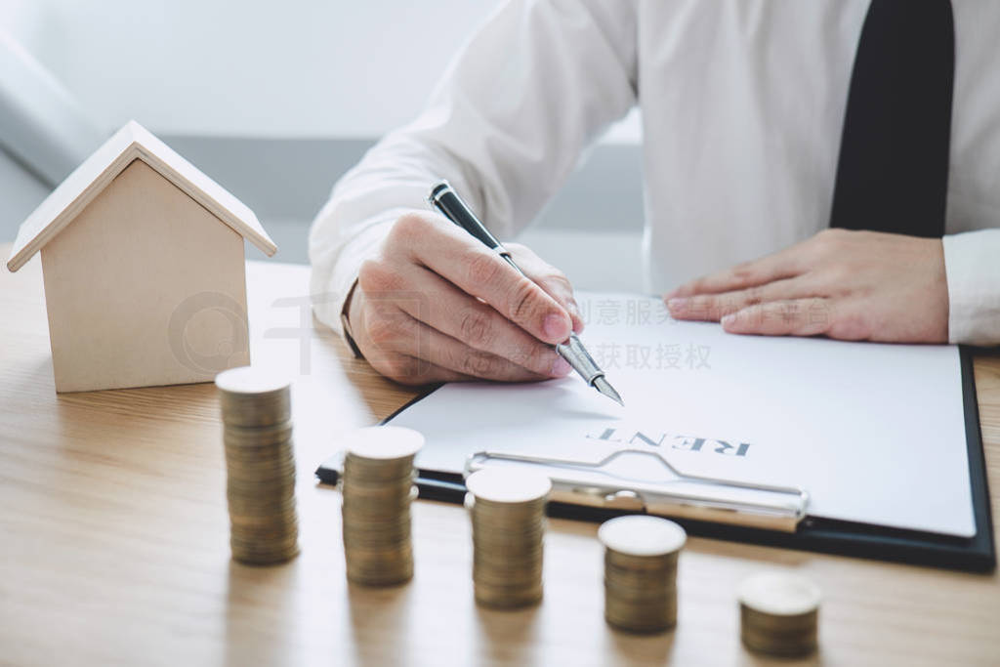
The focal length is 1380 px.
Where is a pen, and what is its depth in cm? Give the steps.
Location: (489, 241)
Edge pixels: (437, 185), (619, 403)
Apparent size = √((619 - 437)² + (403 - 185)²) = 284 px
Actual size ≈ 11.9 cm
Distance from the camera = focal length · actual size / apparent size = 1380 · 11.9 / 284 = 57.8 cm
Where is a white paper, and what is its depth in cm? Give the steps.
Location: (736, 414)
Edge pixels: (400, 414), (964, 438)
Apparent size = √((964 - 400)² + (438 - 414)²) = 565 px
Actual size ≈ 20.8 cm
Distance from the camera = focal length · actual size / apparent size = 1380 · 20.8 / 565 = 50.8 cm
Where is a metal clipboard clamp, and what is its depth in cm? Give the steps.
Location: (666, 492)
Edge pixels: (465, 462), (804, 513)
Apparent size = √((804 - 465)² + (513 - 462)²) = 343 px
Actual size ≈ 10.8 cm
Distance from the camera = focal length · actual size / apparent size = 1380 · 10.8 / 343 = 43.5 cm
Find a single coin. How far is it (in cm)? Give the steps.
Location: (641, 535)
Edge pixels: (597, 533), (686, 538)
Apparent size = √((686 - 597)² + (538 - 533)²) = 89 px
Actual size ≈ 2.5 cm
Distance from the camera = focal length · actual size / apparent size = 1380 · 2.5 / 89 = 38.8 cm
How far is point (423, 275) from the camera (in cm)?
55.3
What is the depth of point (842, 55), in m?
0.788
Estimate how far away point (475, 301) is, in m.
0.551
